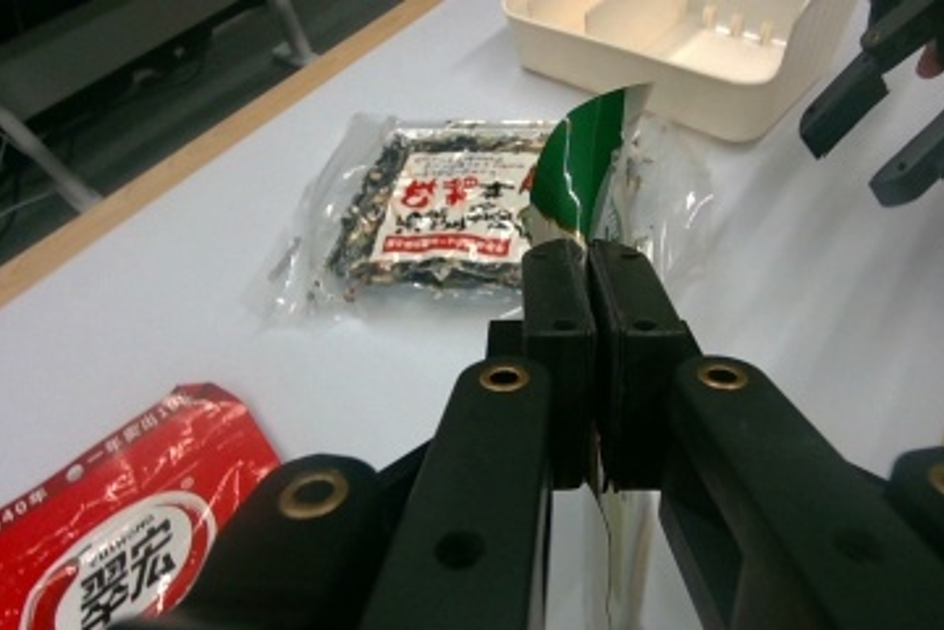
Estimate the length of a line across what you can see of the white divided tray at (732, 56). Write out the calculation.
Real size ~ 21.2 cm
Opposite edges: (531, 70), (824, 70)
Size in the image = 824 - 531 = 293 px
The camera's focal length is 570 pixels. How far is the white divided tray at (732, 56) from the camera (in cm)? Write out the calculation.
Distance = focal length * real size / size in the image = 570 * 21.2 / 293 = 41.2 cm
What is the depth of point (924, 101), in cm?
39.0
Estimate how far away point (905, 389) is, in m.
0.270
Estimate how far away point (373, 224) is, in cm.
35.3
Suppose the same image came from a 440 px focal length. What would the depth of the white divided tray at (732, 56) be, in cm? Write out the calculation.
Distance = focal length * real size / size in the image = 440 * 21.2 / 293 = 31.8 cm
